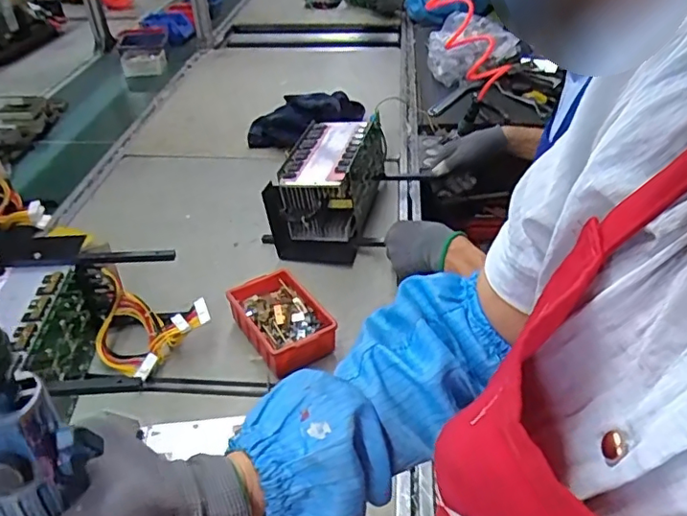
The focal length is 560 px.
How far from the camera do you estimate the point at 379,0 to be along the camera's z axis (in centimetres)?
209.8

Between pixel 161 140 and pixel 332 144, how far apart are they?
525 mm

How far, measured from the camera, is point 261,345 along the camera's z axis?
73.1 cm

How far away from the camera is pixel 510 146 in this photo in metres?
1.011

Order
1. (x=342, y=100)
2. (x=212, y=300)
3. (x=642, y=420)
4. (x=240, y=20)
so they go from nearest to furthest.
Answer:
1. (x=642, y=420)
2. (x=212, y=300)
3. (x=342, y=100)
4. (x=240, y=20)

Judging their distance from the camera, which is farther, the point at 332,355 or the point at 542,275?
the point at 332,355

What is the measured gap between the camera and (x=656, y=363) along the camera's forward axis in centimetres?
18.1

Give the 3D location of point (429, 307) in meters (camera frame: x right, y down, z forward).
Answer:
(0.057, 0.033, 0.372)

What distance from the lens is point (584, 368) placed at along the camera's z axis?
0.214 metres

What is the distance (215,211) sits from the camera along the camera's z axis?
104.5 centimetres

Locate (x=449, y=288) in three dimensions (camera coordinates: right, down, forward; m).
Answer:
(0.070, 0.020, 0.367)

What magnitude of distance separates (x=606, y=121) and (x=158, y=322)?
26.40 inches

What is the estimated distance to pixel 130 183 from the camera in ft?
3.753

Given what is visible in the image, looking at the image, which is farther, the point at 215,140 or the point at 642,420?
the point at 215,140

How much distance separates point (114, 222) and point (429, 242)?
1.923 feet

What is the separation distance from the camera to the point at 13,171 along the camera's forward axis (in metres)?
1.227

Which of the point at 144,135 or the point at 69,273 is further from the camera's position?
the point at 144,135

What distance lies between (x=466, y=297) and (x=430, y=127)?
961 mm

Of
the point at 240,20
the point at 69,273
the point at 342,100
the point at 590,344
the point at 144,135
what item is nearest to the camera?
the point at 590,344

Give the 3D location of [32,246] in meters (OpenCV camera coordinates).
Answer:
(-0.413, -0.016, 0.736)

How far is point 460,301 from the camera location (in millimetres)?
361

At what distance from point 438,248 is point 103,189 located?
28.21 inches

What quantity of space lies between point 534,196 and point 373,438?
0.523 ft
